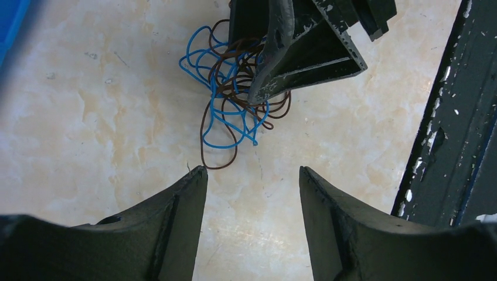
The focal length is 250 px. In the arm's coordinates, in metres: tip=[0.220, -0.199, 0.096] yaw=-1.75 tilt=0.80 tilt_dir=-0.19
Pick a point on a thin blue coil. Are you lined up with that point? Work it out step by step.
Thin blue coil: at (247, 132)
Spot straight below the gripper: (250, 154)
Offset right in the picture ≈ -0.003 m
Offset up in the picture ≈ 0.021 m
Picture right, in the arm's axes = (cos(yaw), sin(yaw)) = (cos(-1.75), sin(-1.75)) = (-0.178, -0.984)
Picture up, in the arm's axes = (-sin(yaw), cos(yaw)) = (0.984, -0.178)
Move = offset right × picture right + offset up × picture up = -0.003 × (-0.178, -0.984) + 0.021 × (0.984, -0.178) = (0.021, -0.001) m
Target = tip + move = (0.220, -0.199) + (0.021, -0.001) = (0.241, -0.200) m
Distance to move = √(0.021² + (-0.001)²) = 0.021 m
Lined up (within 0.02 m)? 0.021 ≥ 0.02, so no
